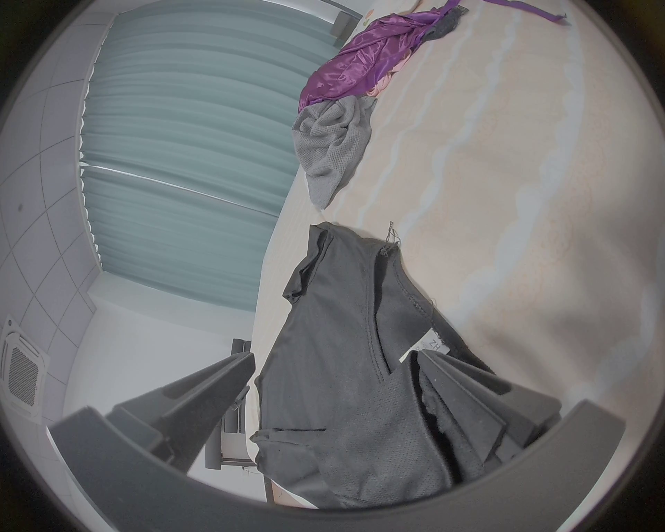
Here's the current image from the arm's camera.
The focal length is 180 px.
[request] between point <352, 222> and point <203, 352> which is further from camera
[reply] Point <203, 352>.
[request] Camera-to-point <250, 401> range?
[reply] About 22.2 in.
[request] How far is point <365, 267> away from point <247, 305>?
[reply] About 108.2 in.
